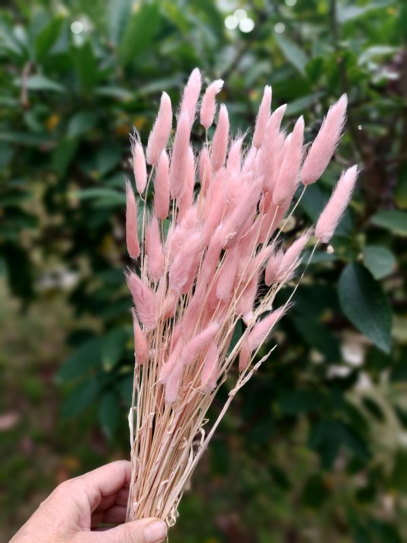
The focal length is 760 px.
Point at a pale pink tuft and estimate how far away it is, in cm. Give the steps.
Pixel: (325, 142)
Endpoints: (306, 184), (345, 94)
Apparent size = √((345 - 306)² + (184 - 94)²) = 98 px
Actual size ≈ 8.3 cm
Depth = focal length × actual size / apparent size = 760 × 8.3 / 98 = 64.4 cm
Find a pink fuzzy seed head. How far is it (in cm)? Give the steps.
Pixel: (289, 166)
Endpoints: (281, 206), (301, 116)
Apparent size = √((301 - 281)² + (206 - 116)²) = 92 px
Actual size ≈ 7.7 cm
Depth = focal length × actual size / apparent size = 760 × 7.7 / 92 = 63.6 cm
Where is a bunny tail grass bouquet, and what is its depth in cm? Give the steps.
Pixel: (211, 272)
Endpoints: (143, 516), (265, 89)
Apparent size = √((265 - 143)² + (516 - 89)²) = 444 px
Actual size ≈ 38.9 cm
Depth = focal length × actual size / apparent size = 760 × 38.9 / 444 = 66.6 cm
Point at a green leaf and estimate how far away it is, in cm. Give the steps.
Pixel: (365, 305)
Endpoints: (347, 265), (389, 351)
Apparent size = √((389 - 347)² + (351 - 265)²) = 96 px
Actual size ≈ 9.6 cm
Depth = focal length × actual size / apparent size = 760 × 9.6 / 96 = 76.0 cm
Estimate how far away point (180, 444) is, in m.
0.688
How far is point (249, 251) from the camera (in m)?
0.661
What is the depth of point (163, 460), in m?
0.679
